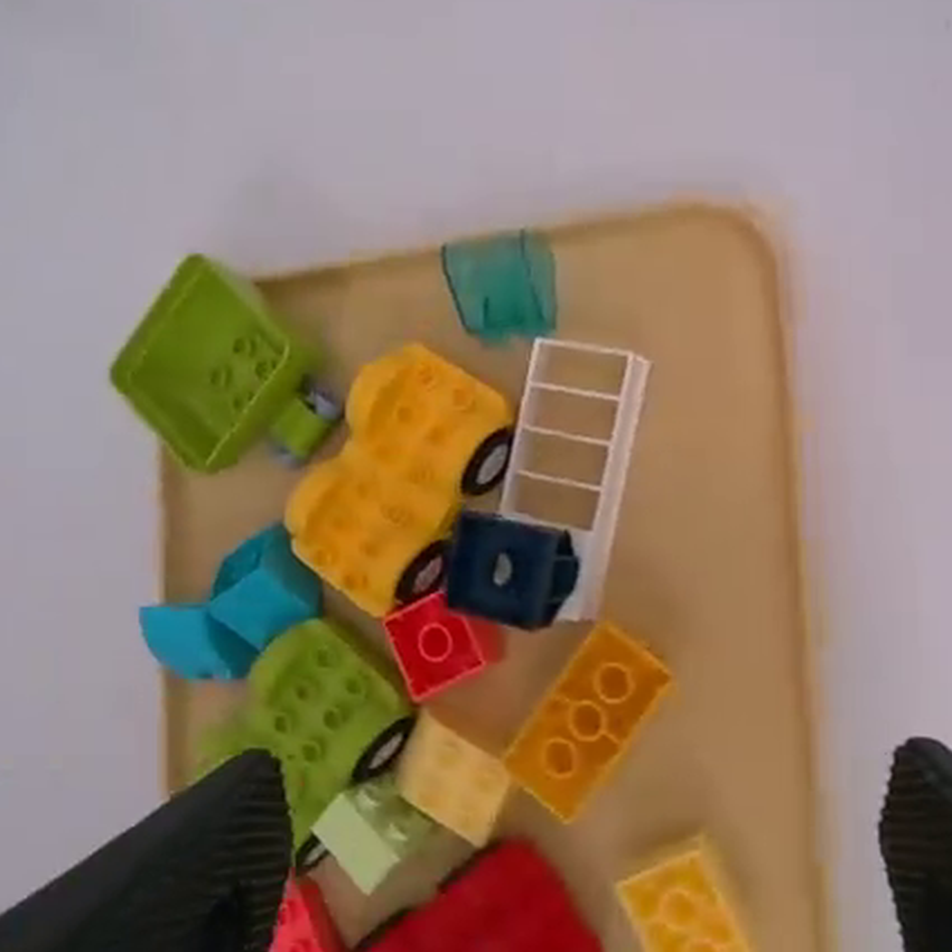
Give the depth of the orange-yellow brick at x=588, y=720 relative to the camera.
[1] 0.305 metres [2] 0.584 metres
1
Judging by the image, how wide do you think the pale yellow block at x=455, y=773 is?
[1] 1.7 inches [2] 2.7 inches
1
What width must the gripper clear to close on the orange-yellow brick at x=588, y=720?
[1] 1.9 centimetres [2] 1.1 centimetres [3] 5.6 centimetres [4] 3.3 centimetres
4
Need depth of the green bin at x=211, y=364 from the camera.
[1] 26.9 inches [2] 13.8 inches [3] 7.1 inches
2
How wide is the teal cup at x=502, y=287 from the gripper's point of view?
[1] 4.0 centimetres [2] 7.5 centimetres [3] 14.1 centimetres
1
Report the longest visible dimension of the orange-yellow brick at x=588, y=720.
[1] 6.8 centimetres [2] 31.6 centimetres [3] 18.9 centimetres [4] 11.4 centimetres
1
